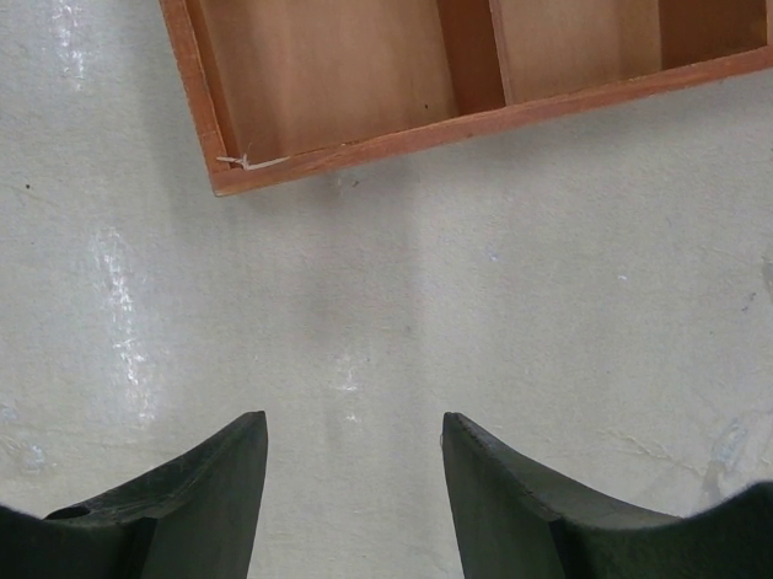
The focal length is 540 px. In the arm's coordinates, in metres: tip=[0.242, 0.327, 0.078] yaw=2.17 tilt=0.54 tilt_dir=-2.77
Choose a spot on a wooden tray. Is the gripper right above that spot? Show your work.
Wooden tray: pixel (339, 78)
Going straight down, the gripper lands at: (330, 346)
Error right in the picture ≈ 0.005 m
Error up in the picture ≈ 0.101 m
Picture right, in the arm's axes = (cos(yaw), sin(yaw)) = (cos(2.17), sin(2.17)) = (-0.564, 0.826)
Picture up, in the arm's axes = (-sin(yaw), cos(yaw)) = (-0.826, -0.564)
Move = error right · picture right + error up · picture up = 0.005 · (-0.564, 0.826) + 0.101 · (-0.826, -0.564) = (-0.086, -0.053) m
Goal = tip + move = (0.242, 0.327) + (-0.086, -0.053) = (0.156, 0.274) m
Length of the move = √((-0.086)² + (-0.053)²) = 0.101 m
Lined up (within 0.02 m)? 0.101 ≥ 0.02, so no
